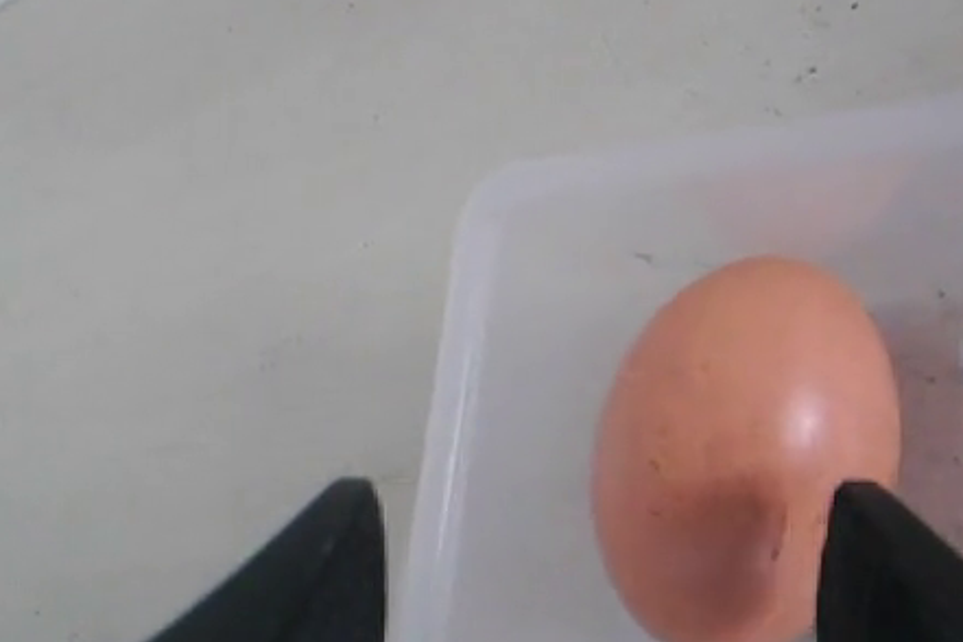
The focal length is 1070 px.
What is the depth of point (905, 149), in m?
0.184
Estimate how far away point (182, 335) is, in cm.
32.7
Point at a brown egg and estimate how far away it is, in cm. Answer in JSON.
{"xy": [754, 391], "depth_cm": 13.7}
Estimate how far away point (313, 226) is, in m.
0.294
